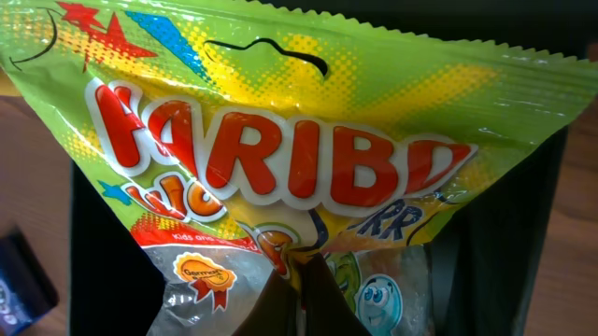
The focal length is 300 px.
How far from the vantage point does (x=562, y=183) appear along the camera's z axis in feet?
0.515

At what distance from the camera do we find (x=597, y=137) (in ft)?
0.496

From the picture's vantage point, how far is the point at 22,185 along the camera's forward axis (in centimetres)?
26.2

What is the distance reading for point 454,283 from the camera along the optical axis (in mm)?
172

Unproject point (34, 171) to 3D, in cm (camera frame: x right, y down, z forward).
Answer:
(-22.5, 0.4, 25.7)

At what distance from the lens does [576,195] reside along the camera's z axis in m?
0.156

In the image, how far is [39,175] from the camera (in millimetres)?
256

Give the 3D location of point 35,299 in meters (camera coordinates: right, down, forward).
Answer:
(-0.222, 0.113, 0.256)

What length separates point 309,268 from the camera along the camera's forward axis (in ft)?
0.257

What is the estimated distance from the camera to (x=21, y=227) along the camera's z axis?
0.880 ft

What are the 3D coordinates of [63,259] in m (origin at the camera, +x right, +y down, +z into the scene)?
(-0.201, 0.080, 0.258)

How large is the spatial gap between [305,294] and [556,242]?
0.538ft

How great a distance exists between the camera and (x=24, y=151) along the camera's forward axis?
0.258 meters

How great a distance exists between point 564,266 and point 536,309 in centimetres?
2.8
